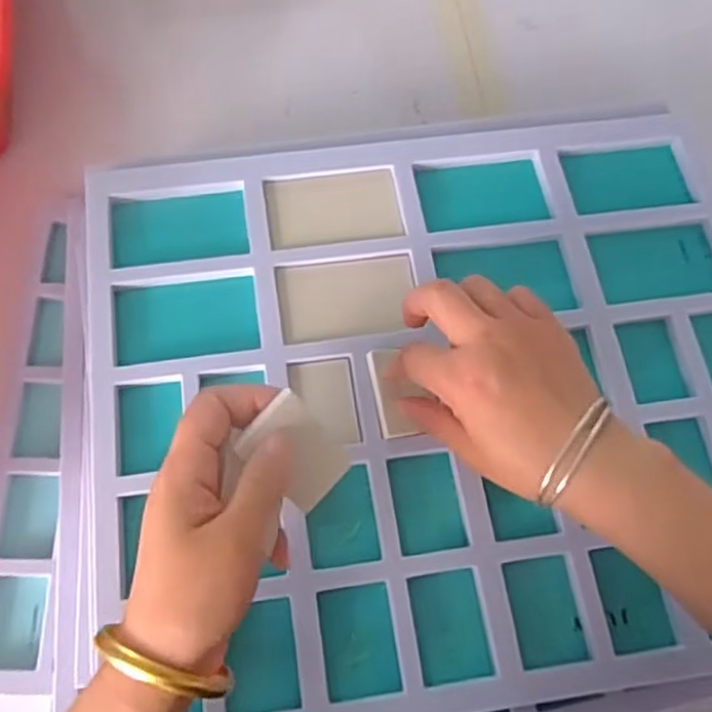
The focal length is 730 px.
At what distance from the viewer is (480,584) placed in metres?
0.420

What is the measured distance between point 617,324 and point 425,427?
15.2 cm

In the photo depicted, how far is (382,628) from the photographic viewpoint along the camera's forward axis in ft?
1.364

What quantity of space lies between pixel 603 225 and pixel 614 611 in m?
0.238

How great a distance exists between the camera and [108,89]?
60.4 cm

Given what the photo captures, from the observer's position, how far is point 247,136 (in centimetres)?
61.3

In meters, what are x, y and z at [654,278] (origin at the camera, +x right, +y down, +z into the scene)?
(0.195, -0.052, 0.485)

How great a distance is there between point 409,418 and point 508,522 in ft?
0.264

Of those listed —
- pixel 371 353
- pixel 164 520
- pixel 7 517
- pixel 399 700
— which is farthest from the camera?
pixel 7 517

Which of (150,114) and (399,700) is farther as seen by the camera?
(150,114)

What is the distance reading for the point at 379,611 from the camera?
418mm

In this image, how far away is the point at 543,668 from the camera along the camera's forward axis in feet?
1.347

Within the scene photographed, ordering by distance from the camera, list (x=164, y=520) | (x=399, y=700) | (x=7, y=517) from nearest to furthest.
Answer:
(x=164, y=520) < (x=399, y=700) < (x=7, y=517)

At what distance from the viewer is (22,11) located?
24.13 inches

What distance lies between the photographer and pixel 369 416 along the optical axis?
1.452 ft

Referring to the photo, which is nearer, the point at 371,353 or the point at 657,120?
the point at 371,353

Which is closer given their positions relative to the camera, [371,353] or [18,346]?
[371,353]

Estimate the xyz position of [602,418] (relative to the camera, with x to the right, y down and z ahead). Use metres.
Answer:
(0.118, 0.029, 0.360)

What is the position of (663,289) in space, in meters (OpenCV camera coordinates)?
(0.199, -0.044, 0.482)

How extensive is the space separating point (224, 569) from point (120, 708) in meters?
0.064

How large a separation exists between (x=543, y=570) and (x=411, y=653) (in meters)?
0.087

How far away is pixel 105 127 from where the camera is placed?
0.590m

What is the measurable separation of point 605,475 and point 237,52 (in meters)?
0.496
